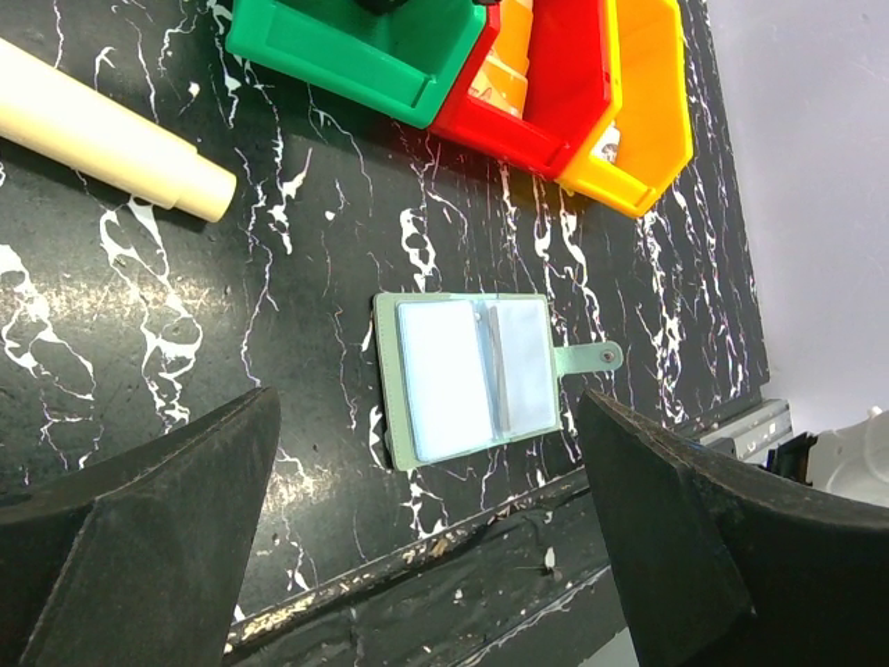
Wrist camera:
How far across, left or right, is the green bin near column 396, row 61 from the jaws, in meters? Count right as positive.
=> -0.019
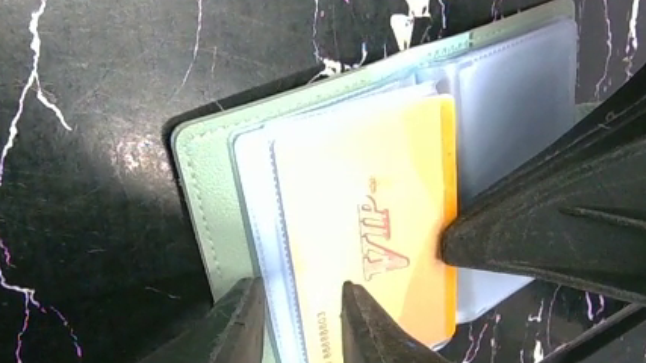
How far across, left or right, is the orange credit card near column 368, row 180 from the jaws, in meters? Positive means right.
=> 0.019
